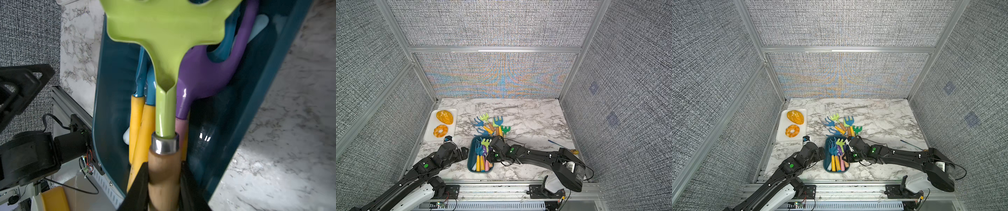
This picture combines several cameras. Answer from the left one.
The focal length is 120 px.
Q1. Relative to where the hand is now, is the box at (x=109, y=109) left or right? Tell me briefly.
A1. Left.

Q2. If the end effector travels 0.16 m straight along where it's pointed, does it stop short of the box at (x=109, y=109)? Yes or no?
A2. no

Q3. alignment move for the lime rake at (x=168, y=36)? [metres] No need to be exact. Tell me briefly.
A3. About 0.00 m to the right and 0.09 m up.

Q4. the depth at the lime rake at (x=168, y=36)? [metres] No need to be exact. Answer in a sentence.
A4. The depth is 0.07 m.

